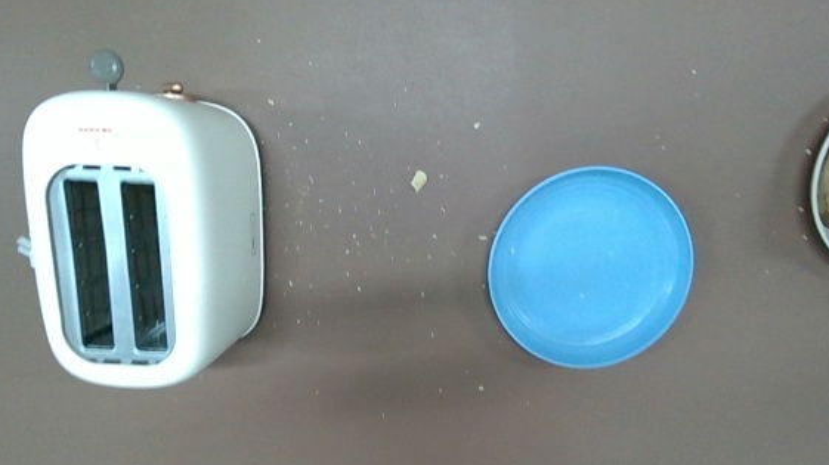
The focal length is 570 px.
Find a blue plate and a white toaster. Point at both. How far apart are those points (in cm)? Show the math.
Blue plate: at (593, 248), depth ≈ 56.7 cm
White toaster: at (142, 182), depth ≈ 41.0 cm
Offset in the image plane ≈ 37.3 cm
Depth offset = 56.7 − 41.0 = 15.7 cm
Distance = √(offset in the image plane² + depth offset²) = √(37.3² + 15.7²) = 40.5 cm
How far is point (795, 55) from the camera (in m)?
0.522
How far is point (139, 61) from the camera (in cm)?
53.4
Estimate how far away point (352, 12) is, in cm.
52.0
